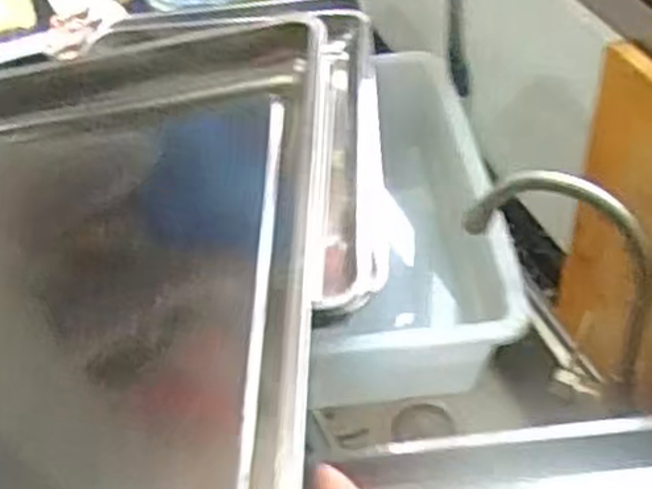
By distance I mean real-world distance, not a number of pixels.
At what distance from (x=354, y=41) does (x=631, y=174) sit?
397 mm

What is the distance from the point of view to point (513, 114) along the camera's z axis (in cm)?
105.3

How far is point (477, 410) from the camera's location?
1.183 meters

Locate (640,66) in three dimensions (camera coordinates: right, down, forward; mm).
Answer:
(262, -146, 759)

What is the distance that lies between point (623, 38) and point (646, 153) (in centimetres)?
10.0

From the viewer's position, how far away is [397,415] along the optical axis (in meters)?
1.169

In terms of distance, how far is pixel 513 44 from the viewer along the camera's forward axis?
3.183 ft

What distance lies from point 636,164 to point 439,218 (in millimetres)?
310

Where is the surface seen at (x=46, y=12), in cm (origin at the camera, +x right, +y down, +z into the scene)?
(-44.1, -36.3, 143.0)

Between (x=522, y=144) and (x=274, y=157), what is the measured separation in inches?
17.19

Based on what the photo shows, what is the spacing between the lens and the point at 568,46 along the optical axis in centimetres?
87.5

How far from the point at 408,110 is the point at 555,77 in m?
0.233

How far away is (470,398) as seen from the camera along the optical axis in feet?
3.899

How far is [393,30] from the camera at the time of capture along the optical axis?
1.281 m

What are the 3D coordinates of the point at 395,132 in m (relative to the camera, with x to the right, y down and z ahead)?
(0.087, -0.137, 1.120)

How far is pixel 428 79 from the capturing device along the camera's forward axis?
1100 mm

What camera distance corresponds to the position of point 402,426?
3.819 ft
